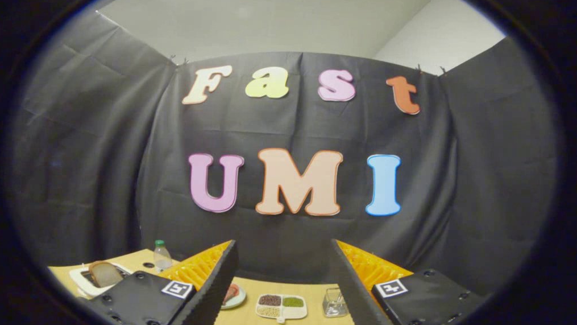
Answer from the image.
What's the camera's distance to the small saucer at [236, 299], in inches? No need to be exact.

17in

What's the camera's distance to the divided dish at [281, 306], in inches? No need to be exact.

17in

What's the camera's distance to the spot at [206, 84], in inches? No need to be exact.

38in

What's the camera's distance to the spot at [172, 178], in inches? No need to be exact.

32in

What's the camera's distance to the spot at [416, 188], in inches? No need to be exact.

29in

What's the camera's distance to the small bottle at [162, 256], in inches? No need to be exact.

16in

